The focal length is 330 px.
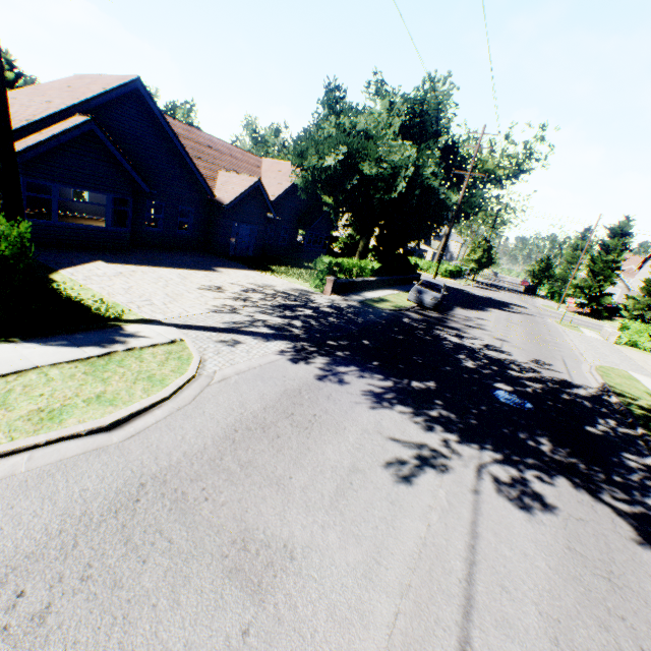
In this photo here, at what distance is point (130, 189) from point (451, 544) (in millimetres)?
18298

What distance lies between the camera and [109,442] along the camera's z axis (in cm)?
454

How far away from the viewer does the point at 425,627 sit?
3250mm

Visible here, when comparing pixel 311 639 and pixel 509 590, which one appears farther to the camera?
pixel 509 590

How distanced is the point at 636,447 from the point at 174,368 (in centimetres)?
1145

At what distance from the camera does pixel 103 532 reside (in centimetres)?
338

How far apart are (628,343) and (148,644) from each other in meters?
34.9

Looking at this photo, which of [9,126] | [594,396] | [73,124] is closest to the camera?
[9,126]

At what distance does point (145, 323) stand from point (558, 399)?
41.0 ft

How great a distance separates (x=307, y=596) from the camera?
3.27m

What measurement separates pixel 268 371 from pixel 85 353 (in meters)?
3.60

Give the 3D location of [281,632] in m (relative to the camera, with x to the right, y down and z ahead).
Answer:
(-0.40, 2.77, 2.94)

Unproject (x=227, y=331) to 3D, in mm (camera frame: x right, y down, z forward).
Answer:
(-2782, 159, 9227)

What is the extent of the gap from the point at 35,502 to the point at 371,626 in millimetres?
3726

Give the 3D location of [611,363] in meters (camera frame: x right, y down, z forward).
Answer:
(15.28, 2.04, 17.38)

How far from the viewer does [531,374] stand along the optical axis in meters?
12.2

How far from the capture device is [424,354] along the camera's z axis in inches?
454

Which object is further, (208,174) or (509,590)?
(208,174)

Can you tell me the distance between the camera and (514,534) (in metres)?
4.65

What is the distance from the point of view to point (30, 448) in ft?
13.4

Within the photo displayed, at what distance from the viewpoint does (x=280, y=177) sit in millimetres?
27234

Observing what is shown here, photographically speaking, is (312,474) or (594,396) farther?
(594,396)

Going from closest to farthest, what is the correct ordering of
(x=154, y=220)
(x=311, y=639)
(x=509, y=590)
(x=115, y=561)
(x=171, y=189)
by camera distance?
(x=311, y=639), (x=115, y=561), (x=509, y=590), (x=171, y=189), (x=154, y=220)
